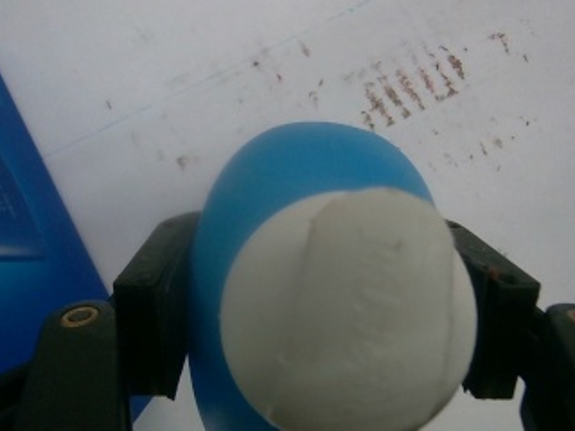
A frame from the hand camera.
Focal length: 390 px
> I'd like the distance from the camera to the white cap near (349, 311).
2.3 inches.
> Along the viewing direction, how far away is the surface at (421, 88)?
9.7 inches.
> Going by depth from the camera, is the surface at (482, 299) the nearer one relative to the surface at (547, 97)?
Yes.
> depth from camera for the surface at (87, 318)
2.6 inches.
